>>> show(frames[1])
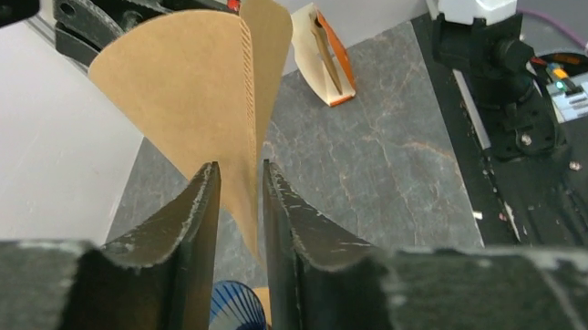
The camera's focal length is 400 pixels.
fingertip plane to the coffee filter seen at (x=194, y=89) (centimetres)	2.6
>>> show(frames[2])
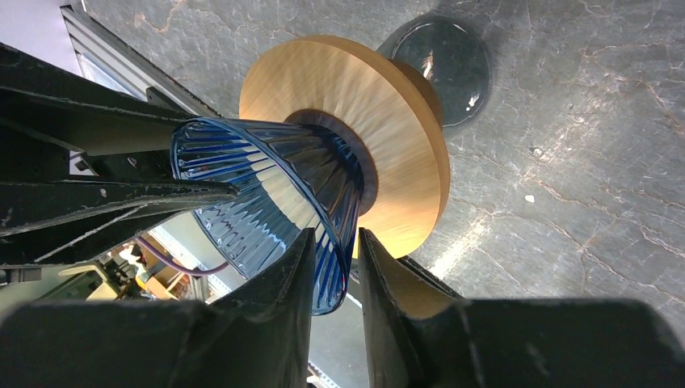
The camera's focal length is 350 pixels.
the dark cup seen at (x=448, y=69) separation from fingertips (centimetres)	17.3
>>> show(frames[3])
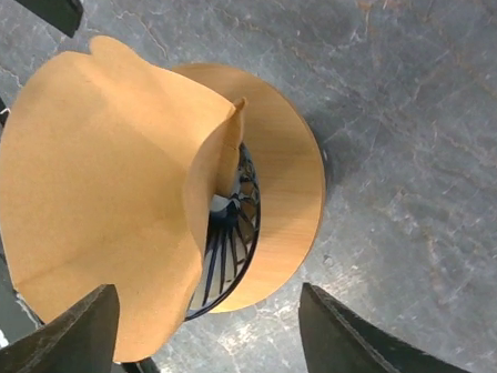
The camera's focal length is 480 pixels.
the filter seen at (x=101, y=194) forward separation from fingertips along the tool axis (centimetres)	6.3
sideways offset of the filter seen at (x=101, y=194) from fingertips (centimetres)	left 4.5
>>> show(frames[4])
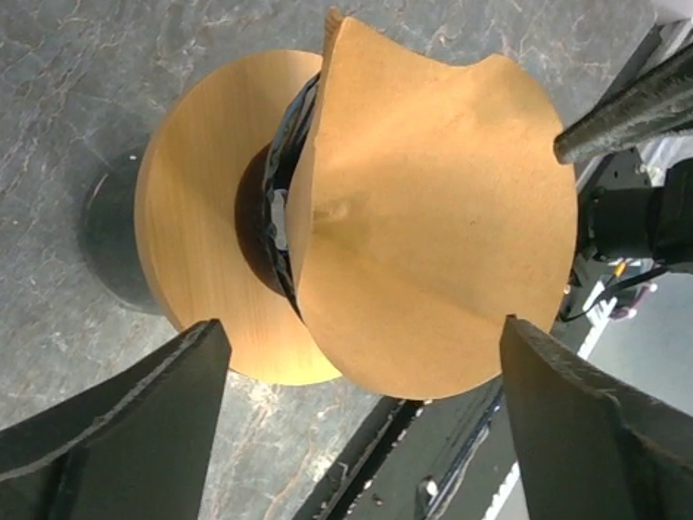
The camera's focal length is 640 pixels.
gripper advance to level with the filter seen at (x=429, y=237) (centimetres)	6.0
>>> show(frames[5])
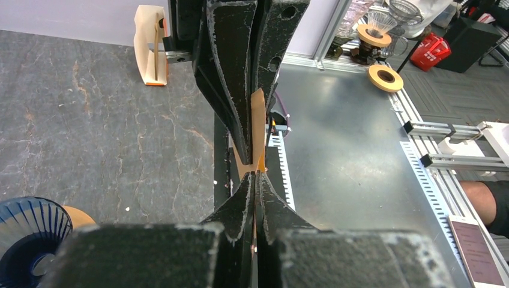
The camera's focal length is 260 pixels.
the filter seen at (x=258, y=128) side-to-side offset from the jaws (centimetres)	right 0.2
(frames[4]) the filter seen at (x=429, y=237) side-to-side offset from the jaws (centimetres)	right 2.2
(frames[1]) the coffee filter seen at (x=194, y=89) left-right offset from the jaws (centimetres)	left 1.8
